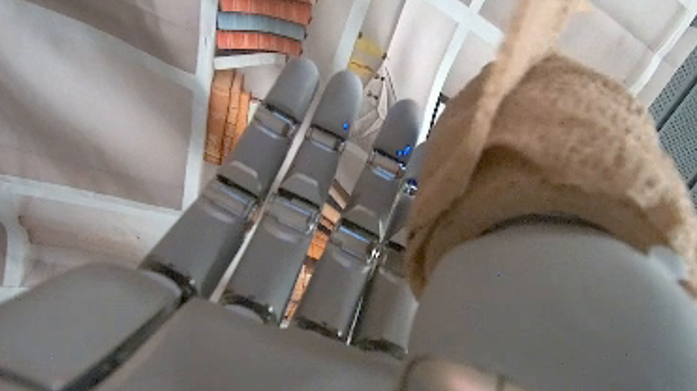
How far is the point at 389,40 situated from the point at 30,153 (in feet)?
1.388

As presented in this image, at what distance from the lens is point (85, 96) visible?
0.473 meters

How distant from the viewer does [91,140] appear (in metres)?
0.489

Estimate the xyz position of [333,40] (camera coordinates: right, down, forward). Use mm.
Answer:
(-17, -160, 489)

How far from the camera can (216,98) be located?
1.626 ft

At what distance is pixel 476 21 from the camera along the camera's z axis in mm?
530

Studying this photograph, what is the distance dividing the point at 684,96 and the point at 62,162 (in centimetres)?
150.9

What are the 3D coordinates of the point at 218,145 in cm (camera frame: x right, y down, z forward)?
(-16.3, -5.6, 53.2)

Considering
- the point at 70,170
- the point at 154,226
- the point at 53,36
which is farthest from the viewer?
the point at 154,226

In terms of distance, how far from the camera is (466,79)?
1.858 ft

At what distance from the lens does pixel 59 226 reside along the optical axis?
20.38 inches

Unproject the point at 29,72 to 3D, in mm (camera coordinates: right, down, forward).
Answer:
(-334, -117, 448)

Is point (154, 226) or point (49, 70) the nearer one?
point (49, 70)

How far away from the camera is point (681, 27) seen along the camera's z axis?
61.0 centimetres

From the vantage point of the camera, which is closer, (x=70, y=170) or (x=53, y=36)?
(x=53, y=36)

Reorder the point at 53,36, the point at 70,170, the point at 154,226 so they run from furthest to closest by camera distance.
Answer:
1. the point at 154,226
2. the point at 70,170
3. the point at 53,36

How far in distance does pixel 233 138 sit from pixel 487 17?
34.1 cm

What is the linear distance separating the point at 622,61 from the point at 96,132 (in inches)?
27.64

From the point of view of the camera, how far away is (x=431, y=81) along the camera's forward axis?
537 millimetres

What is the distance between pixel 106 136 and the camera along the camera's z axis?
492 mm

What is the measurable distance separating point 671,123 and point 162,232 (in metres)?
1.385
